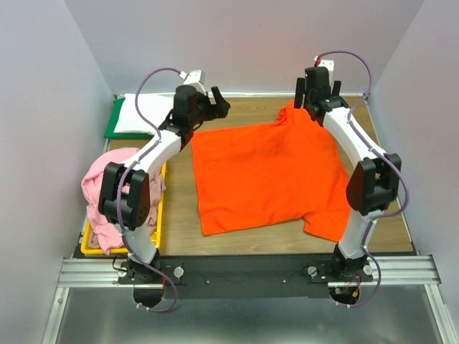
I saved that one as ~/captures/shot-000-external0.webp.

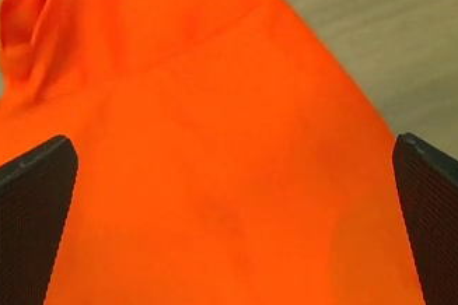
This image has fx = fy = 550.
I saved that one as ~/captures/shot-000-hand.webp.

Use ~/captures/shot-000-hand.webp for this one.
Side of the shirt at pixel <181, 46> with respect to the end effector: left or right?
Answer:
Left.
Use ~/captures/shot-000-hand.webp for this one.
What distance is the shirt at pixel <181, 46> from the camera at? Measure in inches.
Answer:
Roughly 13.8 in.
